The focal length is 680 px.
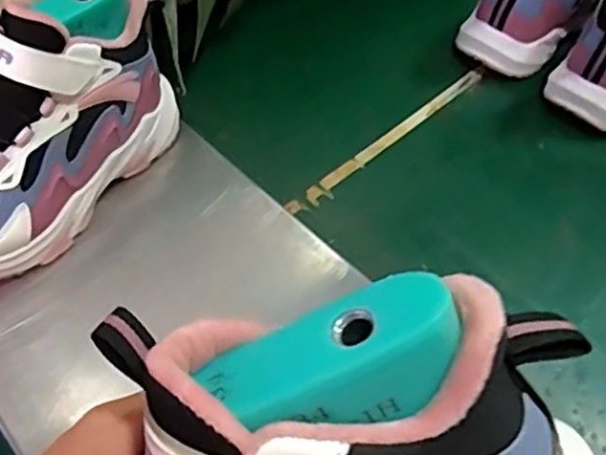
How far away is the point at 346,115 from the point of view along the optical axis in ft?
2.000

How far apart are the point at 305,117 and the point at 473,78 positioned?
0.178m

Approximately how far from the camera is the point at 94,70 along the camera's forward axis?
42.4 centimetres

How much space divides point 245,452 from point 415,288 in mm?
71

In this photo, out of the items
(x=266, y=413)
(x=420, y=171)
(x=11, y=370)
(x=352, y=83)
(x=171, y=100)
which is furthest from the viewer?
(x=352, y=83)

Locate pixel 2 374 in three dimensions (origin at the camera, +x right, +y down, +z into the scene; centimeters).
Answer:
(-18.3, 8.9, 40.5)

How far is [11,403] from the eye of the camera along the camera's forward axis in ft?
1.305

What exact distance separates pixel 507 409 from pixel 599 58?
450 mm

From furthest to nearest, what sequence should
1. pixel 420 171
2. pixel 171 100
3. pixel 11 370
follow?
pixel 420 171 > pixel 171 100 > pixel 11 370

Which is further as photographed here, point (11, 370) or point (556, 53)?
point (556, 53)

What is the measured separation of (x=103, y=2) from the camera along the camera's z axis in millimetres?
424

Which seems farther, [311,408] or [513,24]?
[513,24]

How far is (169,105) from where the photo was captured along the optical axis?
1.682 feet

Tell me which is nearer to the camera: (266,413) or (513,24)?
(266,413)

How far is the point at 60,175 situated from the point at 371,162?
10.42 inches

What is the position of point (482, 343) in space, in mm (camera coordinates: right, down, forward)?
(52, 33, 209)

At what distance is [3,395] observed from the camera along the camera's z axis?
400 millimetres

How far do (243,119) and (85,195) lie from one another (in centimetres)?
17.8

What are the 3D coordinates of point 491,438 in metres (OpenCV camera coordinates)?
(0.057, 0.064, 0.222)

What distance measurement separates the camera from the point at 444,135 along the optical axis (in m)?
0.612

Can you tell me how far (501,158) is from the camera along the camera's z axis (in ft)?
1.964

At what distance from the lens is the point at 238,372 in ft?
0.723

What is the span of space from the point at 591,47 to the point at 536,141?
0.091 metres
